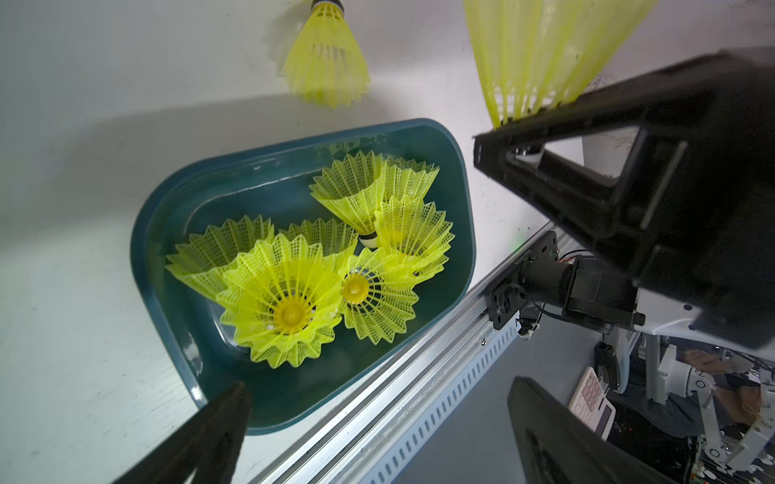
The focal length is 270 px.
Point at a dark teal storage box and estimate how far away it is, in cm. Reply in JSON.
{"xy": [254, 182], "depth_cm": 20.7}
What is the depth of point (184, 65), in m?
0.179
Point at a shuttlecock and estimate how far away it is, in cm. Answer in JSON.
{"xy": [203, 257], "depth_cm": 18.9}
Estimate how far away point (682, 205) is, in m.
0.086
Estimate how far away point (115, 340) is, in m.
0.174
